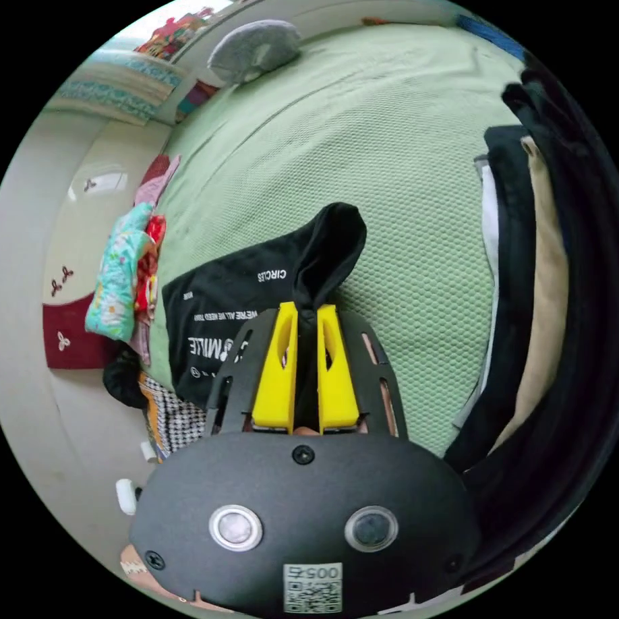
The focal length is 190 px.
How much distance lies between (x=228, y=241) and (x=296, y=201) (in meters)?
0.153

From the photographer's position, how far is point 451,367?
0.504 ft

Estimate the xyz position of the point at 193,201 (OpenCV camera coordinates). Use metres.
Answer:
(-0.335, -0.311, 0.429)

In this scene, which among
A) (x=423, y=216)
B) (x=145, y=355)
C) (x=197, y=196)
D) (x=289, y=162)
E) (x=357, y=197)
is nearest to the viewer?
(x=423, y=216)

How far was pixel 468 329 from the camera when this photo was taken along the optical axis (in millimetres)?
144

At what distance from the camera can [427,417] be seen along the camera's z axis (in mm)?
162

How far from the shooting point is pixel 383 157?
187 mm

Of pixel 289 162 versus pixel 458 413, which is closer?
pixel 458 413

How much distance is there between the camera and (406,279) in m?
0.179

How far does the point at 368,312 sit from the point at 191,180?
0.693 metres

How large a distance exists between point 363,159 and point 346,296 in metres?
0.189

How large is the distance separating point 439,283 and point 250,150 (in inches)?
17.44

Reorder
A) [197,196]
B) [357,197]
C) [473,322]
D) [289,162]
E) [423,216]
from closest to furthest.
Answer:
[473,322]
[423,216]
[357,197]
[289,162]
[197,196]

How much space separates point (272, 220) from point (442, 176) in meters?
0.243

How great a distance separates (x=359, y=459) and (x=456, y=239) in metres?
0.206

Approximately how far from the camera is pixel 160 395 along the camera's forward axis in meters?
0.593

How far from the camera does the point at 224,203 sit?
0.337 m

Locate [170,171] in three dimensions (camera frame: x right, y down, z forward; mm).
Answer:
(-677, -670, 615)

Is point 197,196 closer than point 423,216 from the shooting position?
No

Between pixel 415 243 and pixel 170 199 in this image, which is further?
pixel 170 199

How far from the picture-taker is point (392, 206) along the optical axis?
18.4cm

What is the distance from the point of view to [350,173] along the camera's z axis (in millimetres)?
212

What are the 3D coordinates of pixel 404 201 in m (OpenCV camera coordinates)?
(0.106, -0.121, 0.176)
